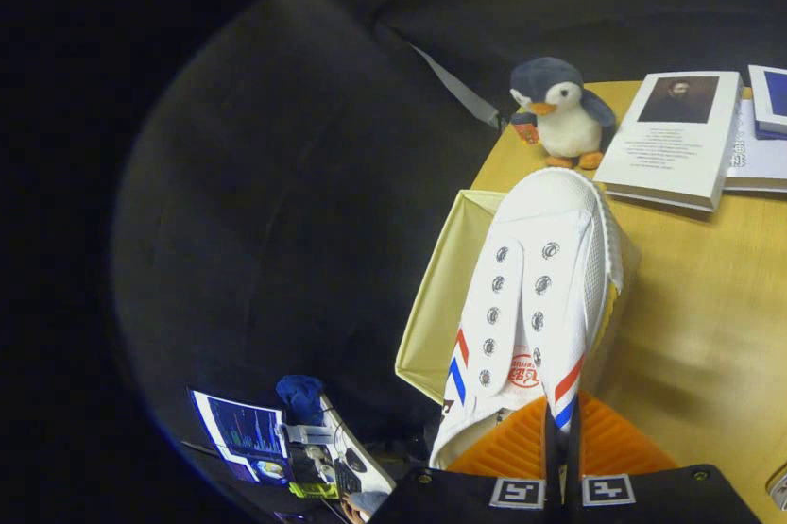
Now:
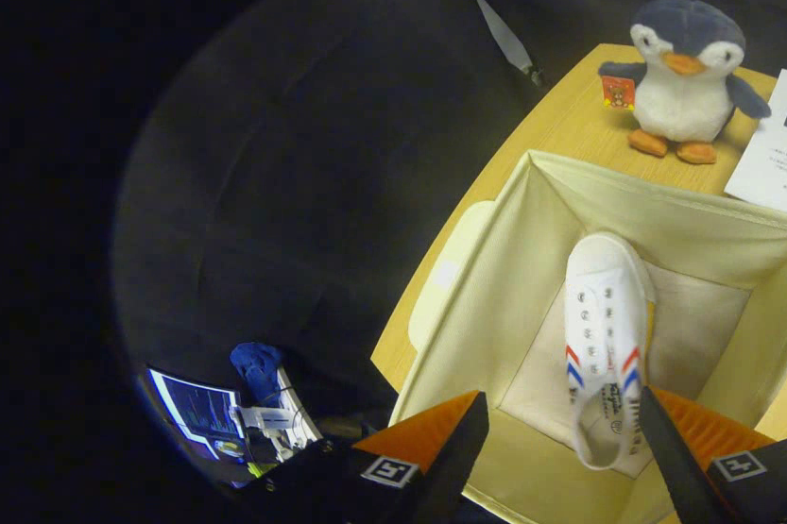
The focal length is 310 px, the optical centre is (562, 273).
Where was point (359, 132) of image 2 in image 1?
[365, 194]
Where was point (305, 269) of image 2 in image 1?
[338, 307]
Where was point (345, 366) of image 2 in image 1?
[381, 393]
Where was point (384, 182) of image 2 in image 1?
[392, 231]
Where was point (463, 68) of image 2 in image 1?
[435, 131]
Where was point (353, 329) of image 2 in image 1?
[385, 358]
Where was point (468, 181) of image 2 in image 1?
hidden
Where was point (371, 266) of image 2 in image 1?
[393, 302]
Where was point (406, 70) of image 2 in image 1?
[390, 140]
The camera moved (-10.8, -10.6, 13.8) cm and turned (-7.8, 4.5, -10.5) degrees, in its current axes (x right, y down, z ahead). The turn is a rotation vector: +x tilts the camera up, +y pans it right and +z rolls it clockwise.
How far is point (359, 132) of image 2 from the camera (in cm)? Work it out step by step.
In image 1: (365, 194)
Lens distortion: too large to triangulate
Depth by eye: about 53.3 cm
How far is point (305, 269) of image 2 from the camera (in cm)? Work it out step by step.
In image 1: (338, 307)
Lens distortion: too large to triangulate
Depth by eye: about 58.9 cm
